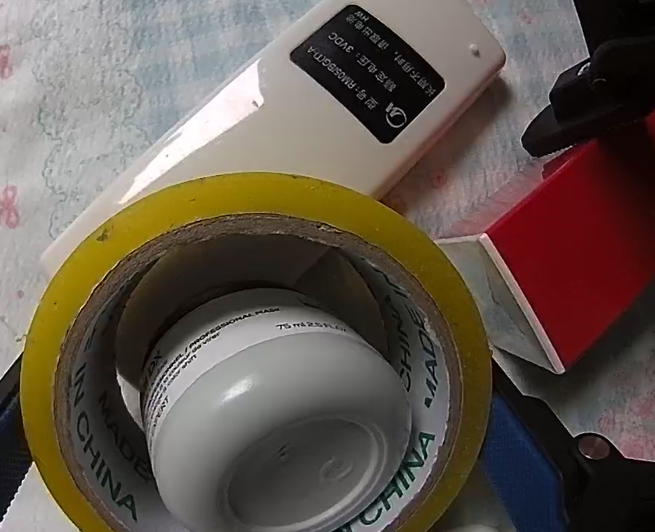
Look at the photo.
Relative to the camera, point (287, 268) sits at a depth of 4.5 in.
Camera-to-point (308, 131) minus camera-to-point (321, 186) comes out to 2.1 in.
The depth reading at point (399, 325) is 4.6 in.
